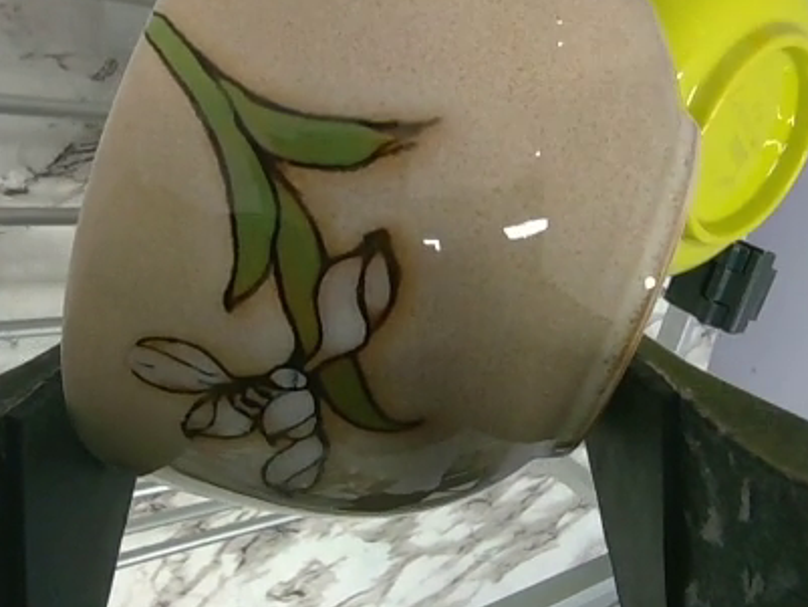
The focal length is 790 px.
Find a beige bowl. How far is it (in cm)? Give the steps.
Position in the image: (379, 230)
Edge pixels: (124, 82), (659, 281)
Size in the image = sqrt((659 - 124)^2 + (281 - 82)^2) = 571 px
True size: about 6.8 cm
Depth = focal length * true size / size in the image = 790 * 6.8 / 571 = 9.4 cm
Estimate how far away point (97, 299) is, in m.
0.090
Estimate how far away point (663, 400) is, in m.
0.097
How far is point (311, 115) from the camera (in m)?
0.085
